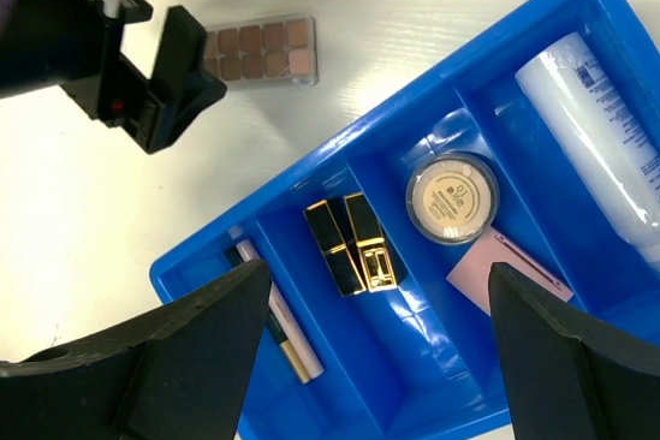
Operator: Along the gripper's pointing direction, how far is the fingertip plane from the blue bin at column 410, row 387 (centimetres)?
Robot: about 5.3 centimetres
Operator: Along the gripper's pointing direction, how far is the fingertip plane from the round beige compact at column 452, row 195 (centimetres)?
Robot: about 12.9 centimetres
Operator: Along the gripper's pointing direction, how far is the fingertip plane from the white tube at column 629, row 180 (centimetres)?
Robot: about 10.2 centimetres
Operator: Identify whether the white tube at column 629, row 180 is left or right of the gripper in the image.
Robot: right
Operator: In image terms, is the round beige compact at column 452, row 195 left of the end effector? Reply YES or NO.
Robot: NO
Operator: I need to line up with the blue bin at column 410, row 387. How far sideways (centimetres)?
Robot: right 1.8 centimetres
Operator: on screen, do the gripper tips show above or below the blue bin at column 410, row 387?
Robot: above
